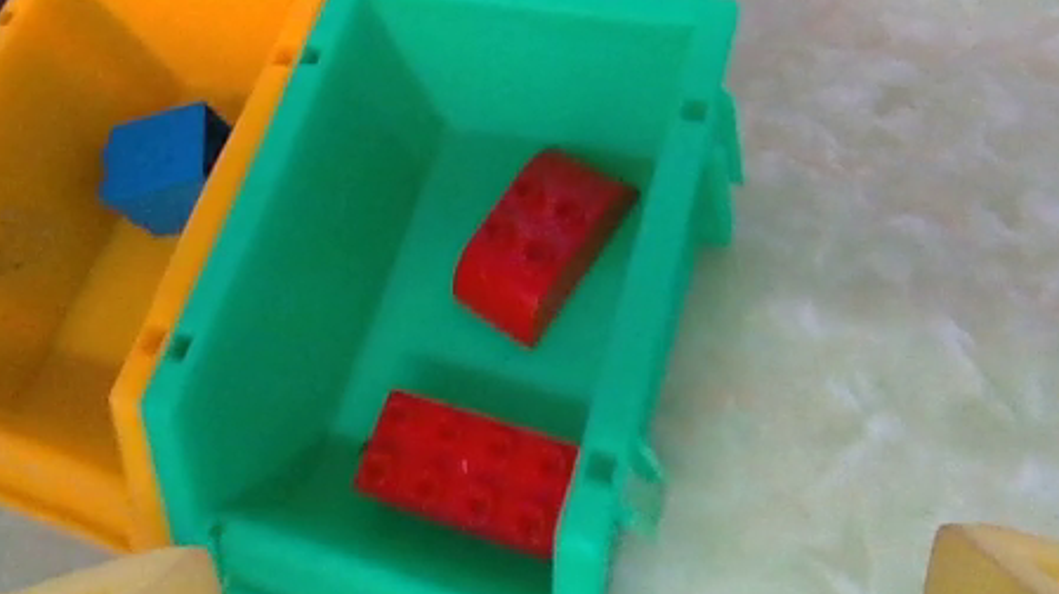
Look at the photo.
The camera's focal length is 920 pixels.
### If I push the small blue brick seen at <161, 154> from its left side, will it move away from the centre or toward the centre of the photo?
toward the centre

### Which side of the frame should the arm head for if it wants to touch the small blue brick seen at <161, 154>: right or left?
left

